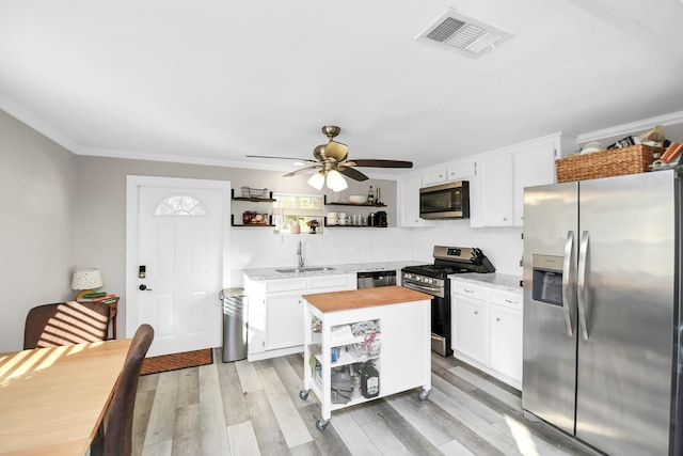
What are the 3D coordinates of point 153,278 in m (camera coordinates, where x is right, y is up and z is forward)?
(-2.21, -0.59, 3.67)

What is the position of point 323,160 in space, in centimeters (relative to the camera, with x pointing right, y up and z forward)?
(-14, 54, 252)

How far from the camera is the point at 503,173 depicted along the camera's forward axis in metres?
3.32

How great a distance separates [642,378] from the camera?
1.82 meters

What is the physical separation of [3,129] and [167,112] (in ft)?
3.39

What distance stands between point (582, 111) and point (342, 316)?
2334 mm

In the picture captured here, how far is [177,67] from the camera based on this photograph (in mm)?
1704

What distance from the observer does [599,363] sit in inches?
79.0

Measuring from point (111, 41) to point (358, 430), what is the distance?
9.05 ft

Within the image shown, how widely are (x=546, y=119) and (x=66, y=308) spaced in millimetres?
3730

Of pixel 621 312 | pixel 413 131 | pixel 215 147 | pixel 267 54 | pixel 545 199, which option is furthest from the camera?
pixel 215 147

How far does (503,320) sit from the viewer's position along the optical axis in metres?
2.95

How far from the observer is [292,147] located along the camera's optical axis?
3283mm

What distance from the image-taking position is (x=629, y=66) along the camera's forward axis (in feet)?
5.52

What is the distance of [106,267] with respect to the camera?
3.43 metres

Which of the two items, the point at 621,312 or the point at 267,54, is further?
the point at 621,312

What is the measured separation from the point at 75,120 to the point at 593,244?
3.97 m

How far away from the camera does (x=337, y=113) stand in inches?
92.4

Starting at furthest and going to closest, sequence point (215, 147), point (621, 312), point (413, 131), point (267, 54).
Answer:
point (215, 147), point (413, 131), point (621, 312), point (267, 54)

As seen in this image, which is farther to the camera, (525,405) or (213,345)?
(213,345)

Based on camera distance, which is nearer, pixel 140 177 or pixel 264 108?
pixel 264 108

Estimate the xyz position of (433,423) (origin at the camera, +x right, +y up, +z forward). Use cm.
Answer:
(70, -147, 236)

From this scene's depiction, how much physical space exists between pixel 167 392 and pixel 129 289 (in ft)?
4.38
